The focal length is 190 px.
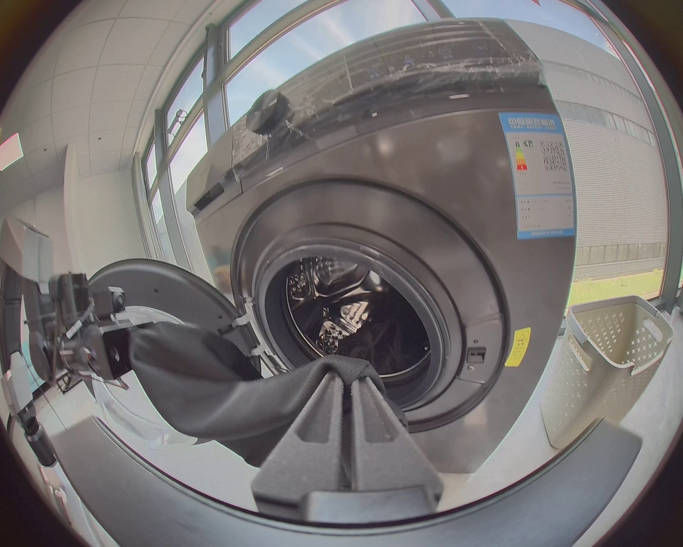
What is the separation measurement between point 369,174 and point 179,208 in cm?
266.3

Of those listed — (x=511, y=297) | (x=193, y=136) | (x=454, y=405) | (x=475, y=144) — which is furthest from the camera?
(x=193, y=136)

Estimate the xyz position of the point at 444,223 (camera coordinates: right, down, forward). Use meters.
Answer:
(0.092, -0.045, 0.151)

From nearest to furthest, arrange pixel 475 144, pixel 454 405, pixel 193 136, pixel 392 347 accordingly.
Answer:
pixel 475 144 < pixel 454 405 < pixel 392 347 < pixel 193 136

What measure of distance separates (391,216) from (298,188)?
112mm

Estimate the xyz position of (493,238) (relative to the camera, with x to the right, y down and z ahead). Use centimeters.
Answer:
(13.3, -3.0, 13.3)

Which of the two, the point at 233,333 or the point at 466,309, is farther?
the point at 233,333

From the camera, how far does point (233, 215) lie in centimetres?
26.4

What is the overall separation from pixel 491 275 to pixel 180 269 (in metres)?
0.460

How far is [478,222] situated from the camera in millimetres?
135

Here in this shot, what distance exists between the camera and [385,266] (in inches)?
7.59

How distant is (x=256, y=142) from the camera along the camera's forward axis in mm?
191

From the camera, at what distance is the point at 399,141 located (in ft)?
0.454

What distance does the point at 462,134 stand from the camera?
0.374 feet

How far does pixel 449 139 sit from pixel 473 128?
0.077 ft

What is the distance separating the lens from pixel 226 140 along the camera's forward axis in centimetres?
22.4

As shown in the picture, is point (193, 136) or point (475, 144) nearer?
point (475, 144)

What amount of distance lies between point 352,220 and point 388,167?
0.215 feet

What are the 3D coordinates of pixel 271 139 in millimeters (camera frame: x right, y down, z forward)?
(-84, -158, 180)

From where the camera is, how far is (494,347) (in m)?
0.164

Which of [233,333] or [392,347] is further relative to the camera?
[392,347]

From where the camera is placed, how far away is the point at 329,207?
0.198m

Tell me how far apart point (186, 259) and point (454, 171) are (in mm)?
2809
